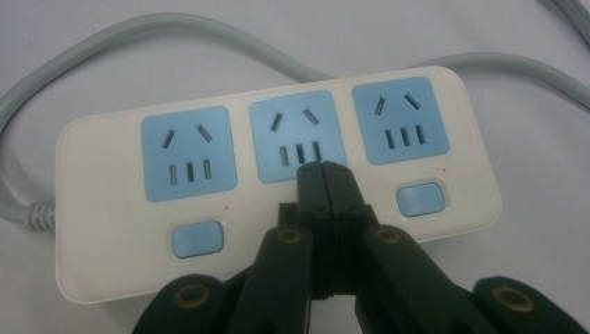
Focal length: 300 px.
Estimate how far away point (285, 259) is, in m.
0.06
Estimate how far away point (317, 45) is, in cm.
15.8
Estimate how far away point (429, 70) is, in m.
0.13
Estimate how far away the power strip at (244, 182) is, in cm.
11.3
